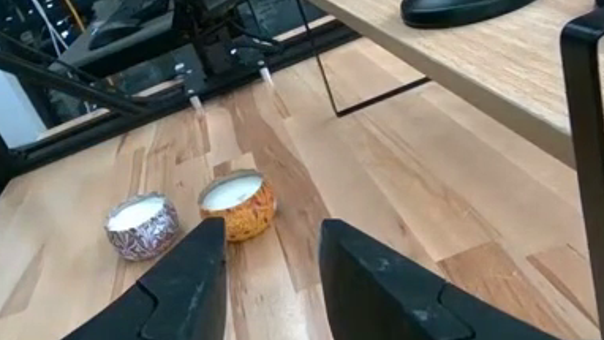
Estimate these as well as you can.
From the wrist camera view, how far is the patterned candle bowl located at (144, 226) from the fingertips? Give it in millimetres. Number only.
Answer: 333
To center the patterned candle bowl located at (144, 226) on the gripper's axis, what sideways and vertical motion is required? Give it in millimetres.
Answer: 86 left / 154 down
